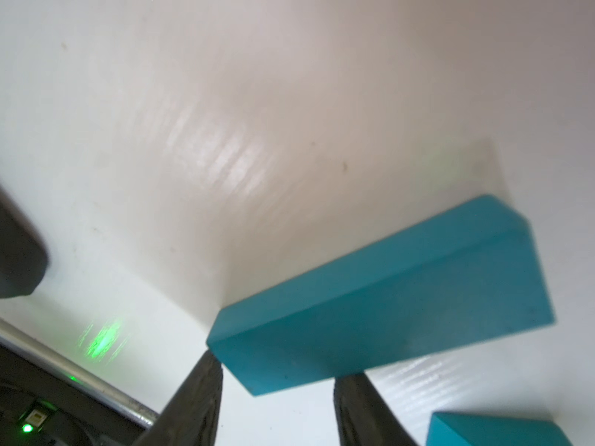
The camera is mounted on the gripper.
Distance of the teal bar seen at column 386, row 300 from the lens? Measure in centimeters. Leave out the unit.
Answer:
6.6
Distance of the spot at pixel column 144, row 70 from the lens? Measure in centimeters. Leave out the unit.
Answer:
5.9
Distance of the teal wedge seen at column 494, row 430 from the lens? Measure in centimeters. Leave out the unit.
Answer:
9.8
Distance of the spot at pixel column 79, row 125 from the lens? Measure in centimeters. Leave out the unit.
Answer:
6.7
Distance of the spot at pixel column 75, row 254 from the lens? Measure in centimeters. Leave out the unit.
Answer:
8.9
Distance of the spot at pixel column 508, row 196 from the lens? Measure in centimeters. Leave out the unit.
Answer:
6.5
